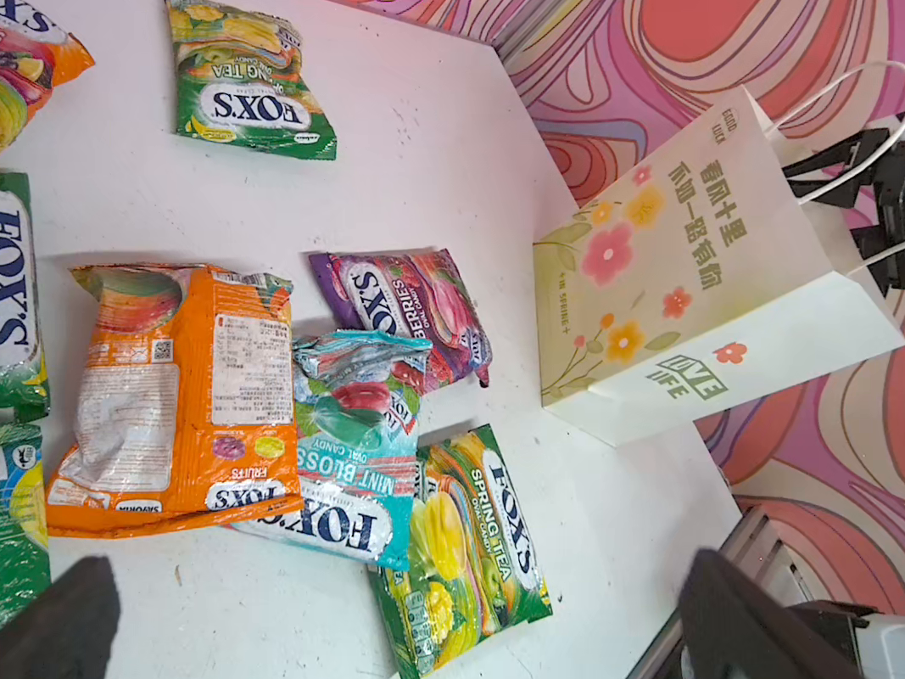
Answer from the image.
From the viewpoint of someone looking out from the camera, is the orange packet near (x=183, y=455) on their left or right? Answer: left
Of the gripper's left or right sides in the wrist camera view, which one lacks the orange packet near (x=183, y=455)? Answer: right
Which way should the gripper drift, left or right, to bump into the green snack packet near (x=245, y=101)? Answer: left
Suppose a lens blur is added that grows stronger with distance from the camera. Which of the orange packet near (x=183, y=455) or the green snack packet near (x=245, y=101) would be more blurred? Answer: the green snack packet
